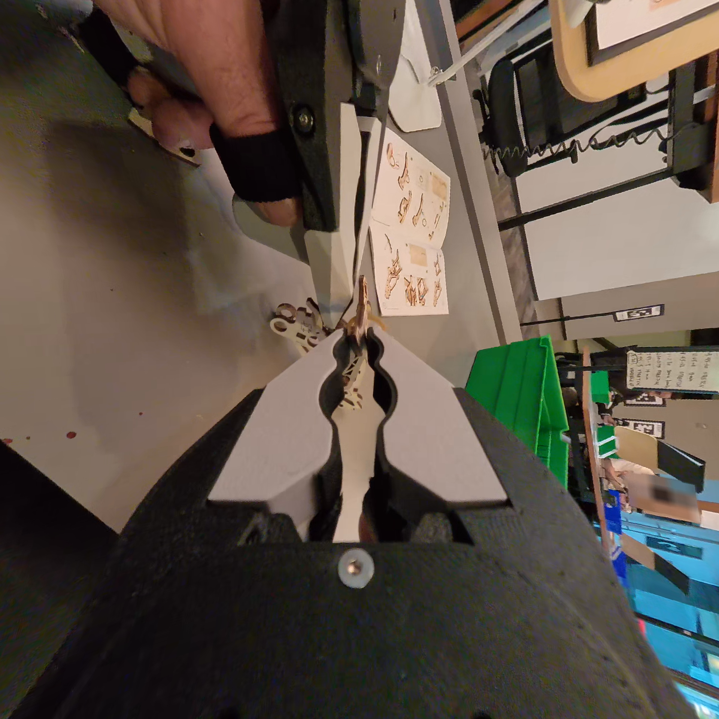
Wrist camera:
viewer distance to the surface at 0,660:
4.0 in.
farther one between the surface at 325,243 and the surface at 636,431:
The surface at 636,431.
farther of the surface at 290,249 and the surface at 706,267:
The surface at 706,267.
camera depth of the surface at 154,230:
5.8 in.
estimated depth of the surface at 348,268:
5.7 in.
